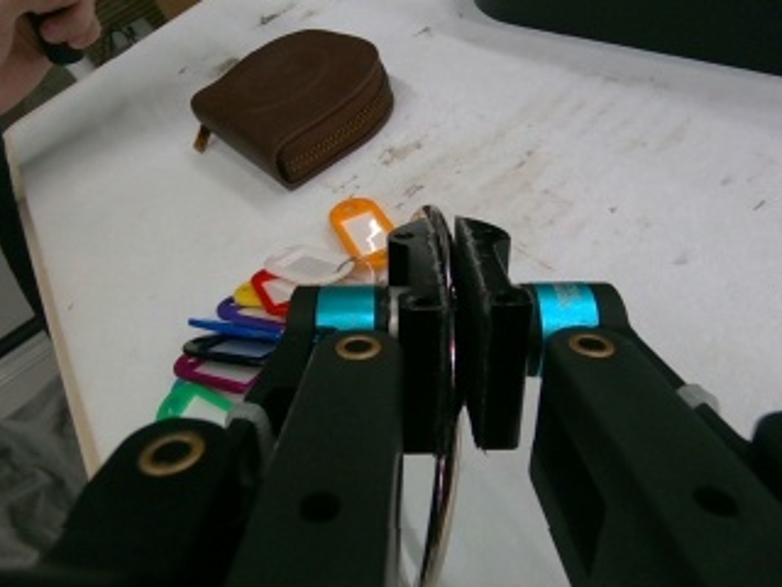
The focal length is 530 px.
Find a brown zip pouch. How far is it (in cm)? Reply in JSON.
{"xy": [299, 103], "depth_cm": 25.7}
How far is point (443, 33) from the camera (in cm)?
31.1
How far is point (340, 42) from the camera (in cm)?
28.3
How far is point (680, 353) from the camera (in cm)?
14.9
